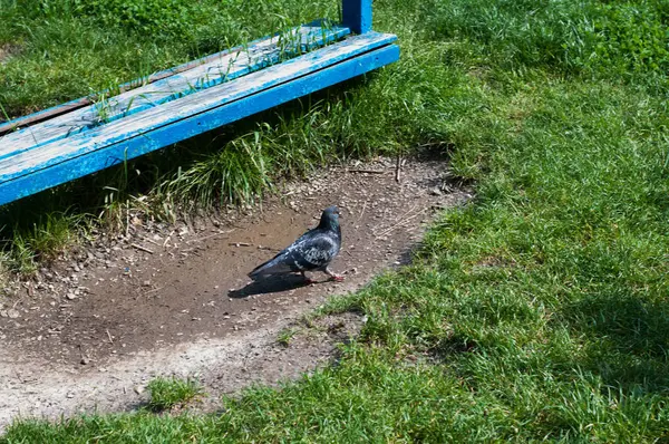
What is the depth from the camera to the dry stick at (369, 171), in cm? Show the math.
Edge pixels: (347, 171), (385, 172)
Real size across the view ≈ 24.8 cm
Apparent size = √((385 − 347)² + (172 − 171)²) = 38 px
Focal length ≈ 960 px
Depth = focal length × real size / apparent size = 960 × 24.8 / 38 = 626.5 cm
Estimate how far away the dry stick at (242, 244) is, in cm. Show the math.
Edge pixels: (228, 244), (252, 244)
Real size across the view ≈ 14.2 cm
Apparent size = 252 − 228 = 24 px
Depth = focal length × real size / apparent size = 960 × 14.2 / 24 = 568.0 cm
